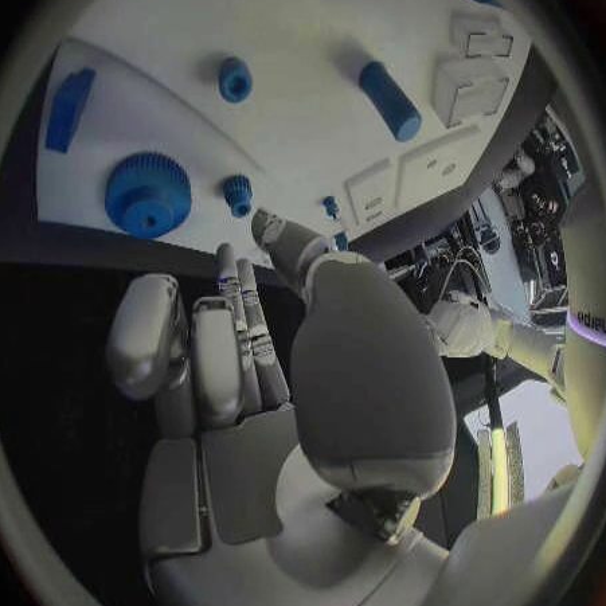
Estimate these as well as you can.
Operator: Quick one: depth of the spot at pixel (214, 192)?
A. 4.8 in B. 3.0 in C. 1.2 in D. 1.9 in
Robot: A. 4.8 in
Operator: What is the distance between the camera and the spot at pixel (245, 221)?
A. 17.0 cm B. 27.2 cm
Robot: A. 17.0 cm
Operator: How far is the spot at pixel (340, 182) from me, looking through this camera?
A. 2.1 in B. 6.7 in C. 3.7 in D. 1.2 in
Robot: B. 6.7 in
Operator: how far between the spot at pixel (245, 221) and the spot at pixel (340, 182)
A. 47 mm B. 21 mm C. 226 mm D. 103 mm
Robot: D. 103 mm
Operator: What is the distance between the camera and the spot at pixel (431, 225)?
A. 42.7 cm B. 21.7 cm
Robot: A. 42.7 cm
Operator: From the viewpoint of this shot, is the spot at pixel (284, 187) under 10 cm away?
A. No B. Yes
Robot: A. No
